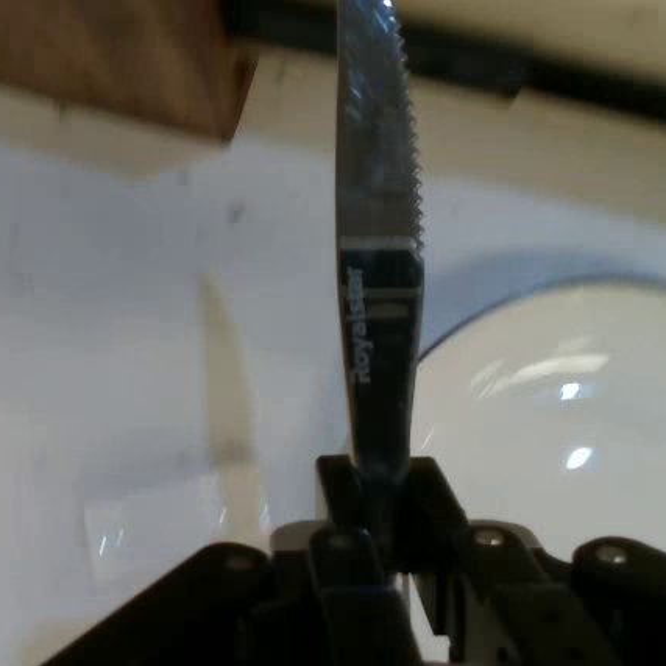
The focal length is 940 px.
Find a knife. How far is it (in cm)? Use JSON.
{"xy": [381, 265], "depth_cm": 15.6}
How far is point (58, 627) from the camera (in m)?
0.379
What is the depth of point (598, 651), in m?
0.103
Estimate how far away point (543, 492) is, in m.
0.358
